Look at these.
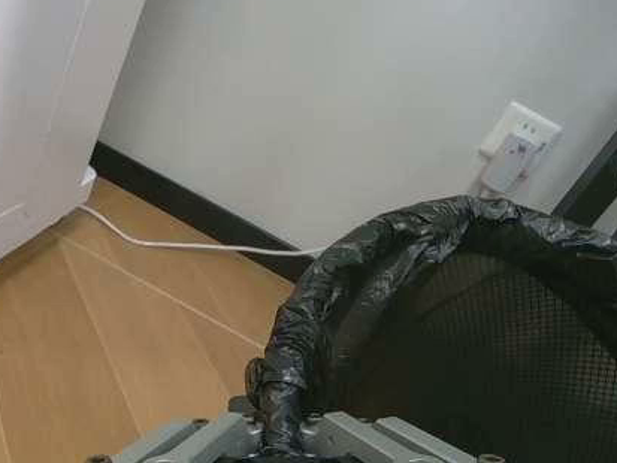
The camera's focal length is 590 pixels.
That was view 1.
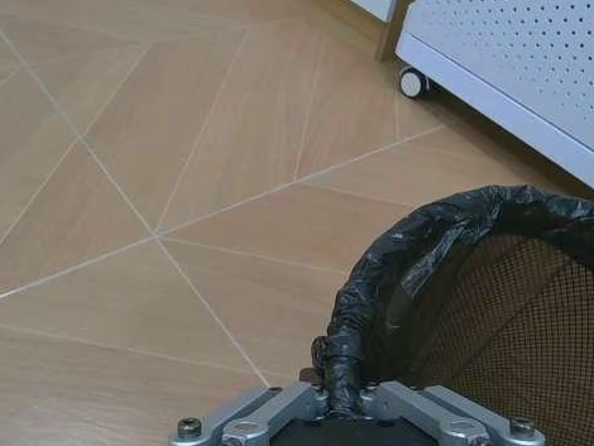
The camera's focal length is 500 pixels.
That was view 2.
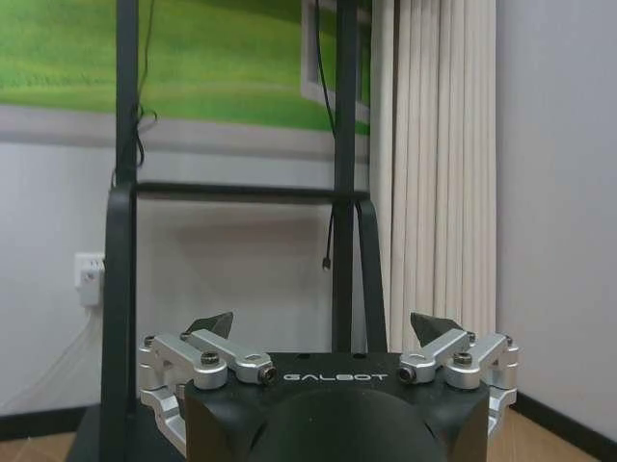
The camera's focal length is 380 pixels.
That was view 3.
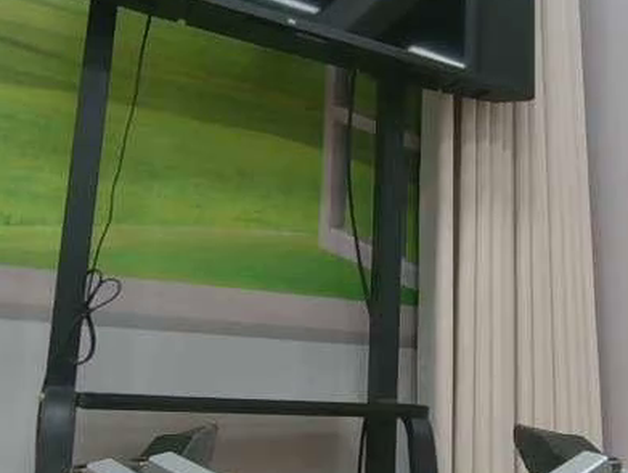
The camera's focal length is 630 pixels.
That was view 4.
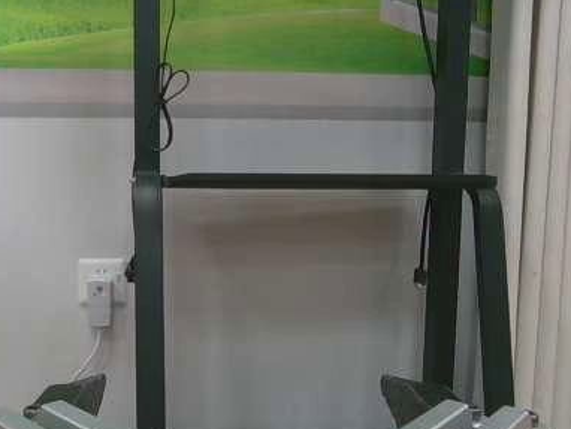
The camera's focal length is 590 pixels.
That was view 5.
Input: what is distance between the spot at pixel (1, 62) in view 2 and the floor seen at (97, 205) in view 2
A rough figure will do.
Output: 34 centimetres
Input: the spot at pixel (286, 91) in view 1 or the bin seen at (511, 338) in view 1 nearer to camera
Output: the bin seen at (511, 338) in view 1
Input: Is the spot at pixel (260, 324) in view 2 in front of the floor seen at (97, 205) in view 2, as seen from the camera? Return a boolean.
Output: true
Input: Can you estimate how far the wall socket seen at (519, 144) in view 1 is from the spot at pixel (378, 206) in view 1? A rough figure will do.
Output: 23 centimetres
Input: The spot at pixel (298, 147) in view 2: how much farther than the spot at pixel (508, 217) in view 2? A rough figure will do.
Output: 50 centimetres
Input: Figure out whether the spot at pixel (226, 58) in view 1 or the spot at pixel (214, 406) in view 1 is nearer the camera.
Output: the spot at pixel (214, 406) in view 1
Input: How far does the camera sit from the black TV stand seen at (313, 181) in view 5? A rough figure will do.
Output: 81 centimetres
